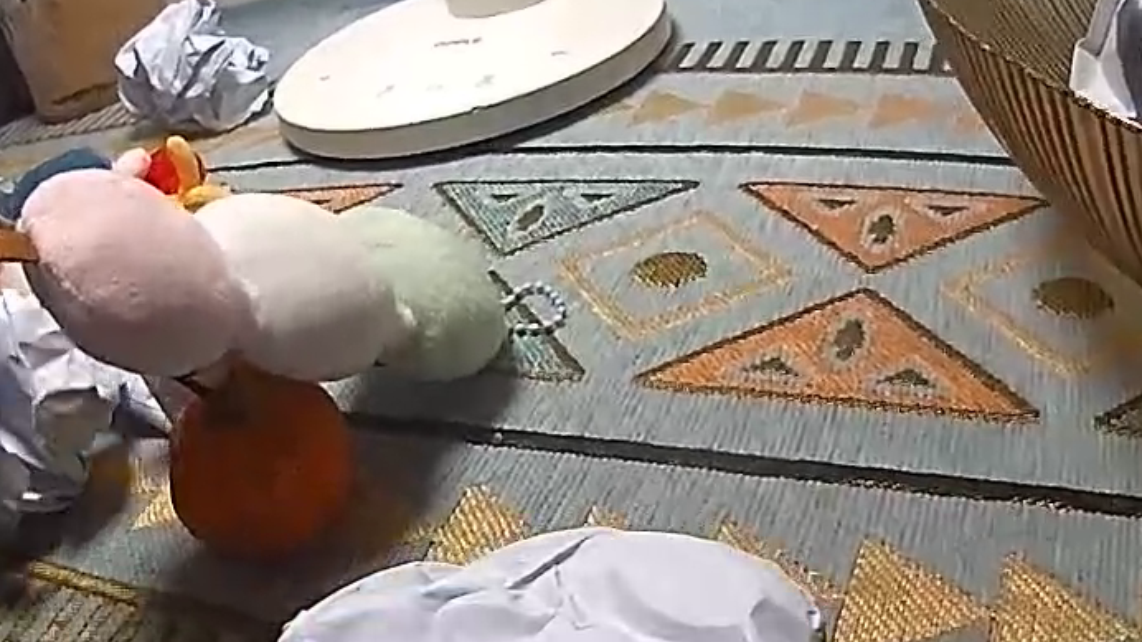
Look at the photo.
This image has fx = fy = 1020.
Q1. The small orange pumpkin less wide than 7 centimetres?
A1. yes

